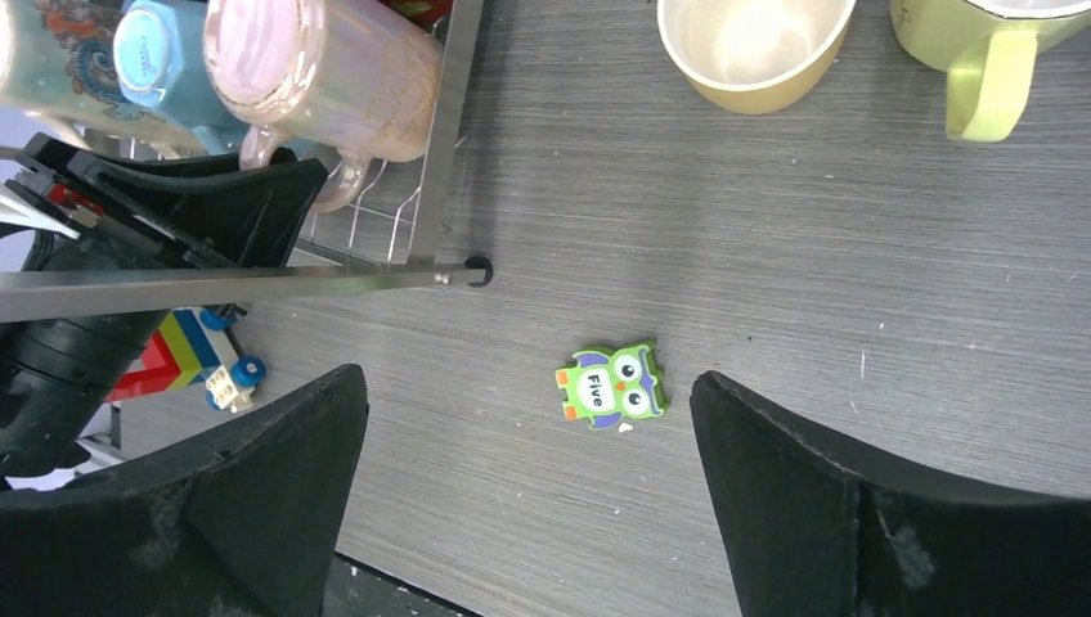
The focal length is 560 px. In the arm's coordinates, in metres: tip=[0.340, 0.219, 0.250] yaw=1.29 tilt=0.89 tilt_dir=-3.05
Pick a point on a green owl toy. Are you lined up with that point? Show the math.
Green owl toy: at (611, 388)
Where the gripper would land if lowered straight down: (682, 321)
Gap right in the picture ≈ -0.044 m
Gap up in the picture ≈ -0.046 m
Picture right, in the arm's axes = (cos(yaw), sin(yaw)) = (cos(1.29), sin(1.29)) = (0.277, 0.961)
Picture up, in the arm's axes = (-sin(yaw), cos(yaw)) = (-0.961, 0.277)
Move = gap right · picture right + gap up · picture up = -0.044 · (0.277, 0.961) + (-0.046) · (-0.961, 0.277) = (0.032, -0.055) m
New position = tip + move = (0.340, 0.219) + (0.032, -0.055) = (0.372, 0.164) m
Length of the move = √(0.032² + (-0.055)²) = 0.064 m
Lined up (within 0.02 m)? 0.064 ≥ 0.02, so no
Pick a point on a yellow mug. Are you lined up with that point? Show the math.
Yellow mug: at (979, 39)
Where the gripper would land if lowered straight down: (682, 321)
Gap right in the picture ≈ 0.129 m
Gap up in the picture ≈ 0.122 m
Picture right, in the arm's axes = (cos(yaw), sin(yaw)) = (cos(1.29), sin(1.29)) = (0.277, 0.961)
Picture up, in the arm's axes = (-sin(yaw), cos(yaw)) = (-0.961, 0.277)
Move = gap right · picture right + gap up · picture up = 0.129 · (0.277, 0.961) + 0.122 · (-0.961, 0.277) = (-0.082, 0.158) m
New position = tip + move = (0.340, 0.219) + (-0.082, 0.158) = (0.258, 0.377) m
Length of the move = √((-0.082)² + 0.158²) = 0.178 m
Lined up (within 0.02 m)? 0.178 ≥ 0.02, so no
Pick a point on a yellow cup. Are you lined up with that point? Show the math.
Yellow cup: at (751, 48)
Where the gripper would land if lowered straight down: (682, 321)
Gap right in the picture ≈ 0.040 m
Gap up in the picture ≈ 0.164 m
Picture right, in the arm's axes = (cos(yaw), sin(yaw)) = (cos(1.29), sin(1.29)) = (0.277, 0.961)
Picture up, in the arm's axes = (-sin(yaw), cos(yaw)) = (-0.961, 0.277)
Move = gap right · picture right + gap up · picture up = 0.040 · (0.277, 0.961) + 0.164 · (-0.961, 0.277) = (-0.147, 0.084) m
New position = tip + move = (0.340, 0.219) + (-0.147, 0.084) = (0.193, 0.303) m
Length of the move = √((-0.147)² + 0.084²) = 0.169 m
Lined up (within 0.02 m)? 0.169 ≥ 0.02, so no
